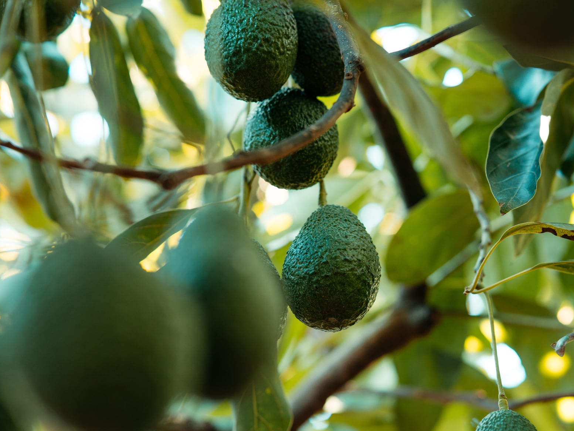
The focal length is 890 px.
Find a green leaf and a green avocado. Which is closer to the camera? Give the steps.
Green leaf: at (552, 146), depth: about 69.2 cm
Green avocado: at (105, 340), depth: about 36.8 cm
Depths: 36.8 < 69.2
Closer: green avocado
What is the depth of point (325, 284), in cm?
52.1
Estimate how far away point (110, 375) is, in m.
0.367
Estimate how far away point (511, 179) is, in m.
0.610
